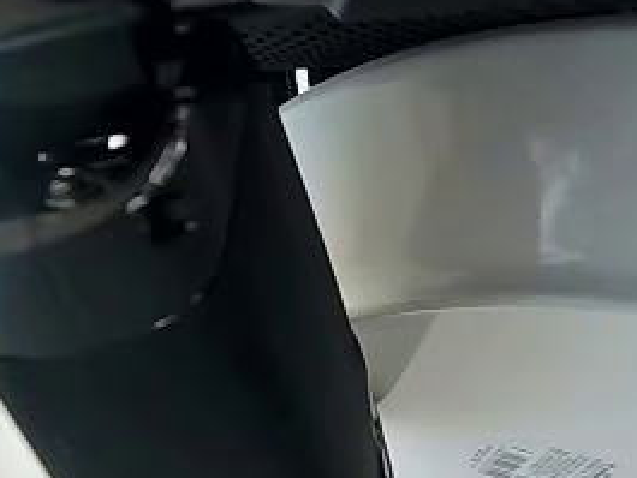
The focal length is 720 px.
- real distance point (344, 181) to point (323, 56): 1.7 cm.
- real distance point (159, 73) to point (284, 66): 4.2 cm.
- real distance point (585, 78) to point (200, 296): 5.5 cm.
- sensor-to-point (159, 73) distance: 6.0 cm.
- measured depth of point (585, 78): 8.5 cm.
